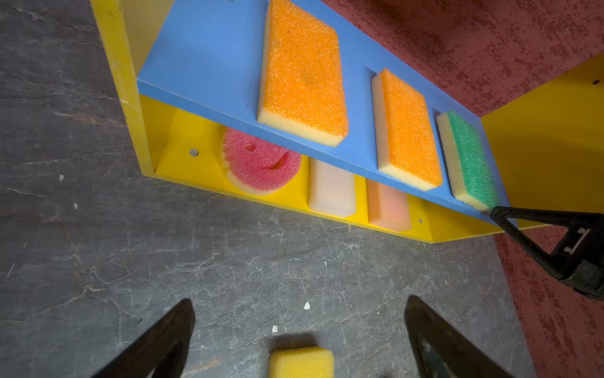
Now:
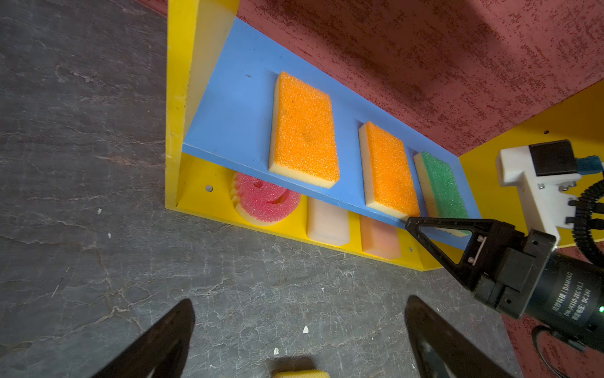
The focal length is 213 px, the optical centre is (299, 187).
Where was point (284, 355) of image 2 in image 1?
[284, 333]
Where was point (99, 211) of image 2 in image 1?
[61, 177]
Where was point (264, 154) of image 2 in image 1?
[252, 101]
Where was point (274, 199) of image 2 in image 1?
[270, 164]
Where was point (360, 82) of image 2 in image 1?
[370, 31]
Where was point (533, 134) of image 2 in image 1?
[578, 85]
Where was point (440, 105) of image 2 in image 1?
[461, 60]
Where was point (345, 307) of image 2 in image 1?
[349, 281]
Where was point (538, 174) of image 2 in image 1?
moved
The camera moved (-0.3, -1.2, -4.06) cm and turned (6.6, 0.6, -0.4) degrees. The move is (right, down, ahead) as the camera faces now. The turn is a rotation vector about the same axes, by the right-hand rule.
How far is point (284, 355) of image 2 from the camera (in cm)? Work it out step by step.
Match in image 1: (284, 333)
Lens distortion: small, but non-square pixels can throw off triangulation
Estimated depth ~ 27.2 cm
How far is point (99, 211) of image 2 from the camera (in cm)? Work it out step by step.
Match in image 1: (61, 177)
Lens distortion: small
Corrected for the turn = (61, 177) rotated by (-6.6, -0.6, 0.4) degrees = (56, 200)
Shift in x = 56 - 99 = -43 px
Pixels from centre = 56 - 299 = -243 px
Depth = (focal length * move right - pixels from centre * move ahead) / shift = (213 * (-0.3) - (-243) * (-4.06)) / (-43) = (-63.9 - 986.58) / (-43) = -1050.48 / (-43) = 24.4 cm
